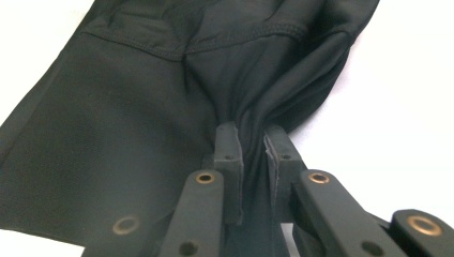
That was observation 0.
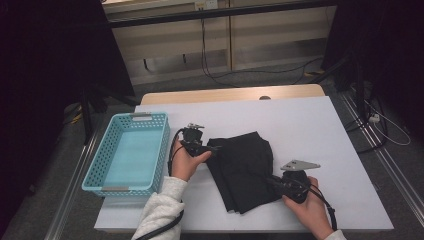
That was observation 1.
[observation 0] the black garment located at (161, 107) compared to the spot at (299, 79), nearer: The spot at (299, 79)
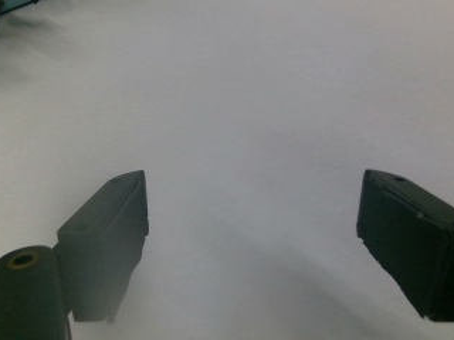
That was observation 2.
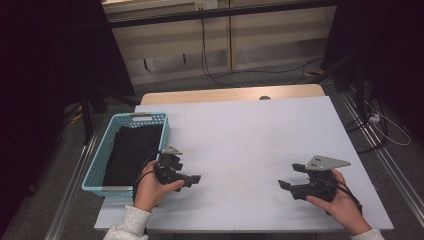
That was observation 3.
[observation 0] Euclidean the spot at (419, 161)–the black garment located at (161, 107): 15.3 centimeters
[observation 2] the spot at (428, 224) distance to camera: 6.9 centimeters
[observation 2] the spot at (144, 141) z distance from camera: 19.0 centimeters
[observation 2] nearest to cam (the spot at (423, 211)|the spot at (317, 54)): The spot at (423, 211)
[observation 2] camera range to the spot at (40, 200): 16.9 centimeters
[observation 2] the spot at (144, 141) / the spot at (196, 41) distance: 11.6 centimeters
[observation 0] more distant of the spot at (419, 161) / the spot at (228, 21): The spot at (228, 21)
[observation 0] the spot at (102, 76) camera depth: 17.2 centimeters
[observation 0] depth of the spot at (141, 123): 15.2 centimeters
